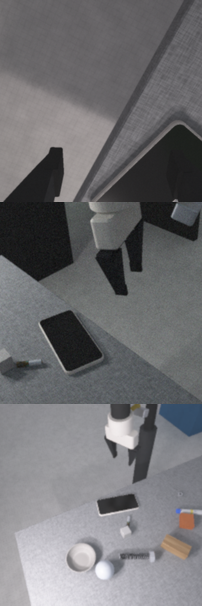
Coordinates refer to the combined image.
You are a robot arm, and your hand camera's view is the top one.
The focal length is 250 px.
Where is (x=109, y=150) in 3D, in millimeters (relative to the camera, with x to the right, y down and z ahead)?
(9, 57, 284)

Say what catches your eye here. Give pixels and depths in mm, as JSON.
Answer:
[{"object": "phone", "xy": [153, 165], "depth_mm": 281}]

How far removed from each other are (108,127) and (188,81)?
727 mm

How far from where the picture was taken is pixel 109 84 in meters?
0.91

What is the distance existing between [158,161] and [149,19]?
2.183ft

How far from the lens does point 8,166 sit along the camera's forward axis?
1.03 meters

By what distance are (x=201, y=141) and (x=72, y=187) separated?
88.7 centimetres

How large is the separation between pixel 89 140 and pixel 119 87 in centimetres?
24.8

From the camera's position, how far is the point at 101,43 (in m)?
0.86

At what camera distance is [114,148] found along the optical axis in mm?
283

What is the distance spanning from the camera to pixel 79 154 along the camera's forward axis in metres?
1.01

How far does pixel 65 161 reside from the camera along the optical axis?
1021 millimetres

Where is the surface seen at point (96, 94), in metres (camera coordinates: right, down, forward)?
(-0.016, -0.024, 0.926)

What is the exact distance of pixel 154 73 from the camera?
254 millimetres

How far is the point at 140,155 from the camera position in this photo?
27.9 cm
